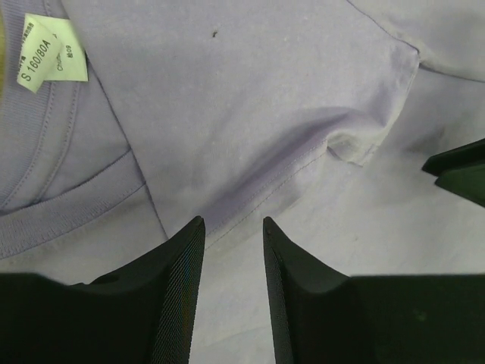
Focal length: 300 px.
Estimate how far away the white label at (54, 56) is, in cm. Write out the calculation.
True span ~ 2.5 cm
Edges: (52, 80), (59, 18)
Span in the image = sqrt((59 - 52)**2 + (80 - 18)**2) = 62 px
Depth = focal length * true span / span in the image = 300 * 2.5 / 62 = 12.1 cm
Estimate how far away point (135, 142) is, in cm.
15.3
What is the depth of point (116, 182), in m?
0.155
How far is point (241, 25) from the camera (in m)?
0.162
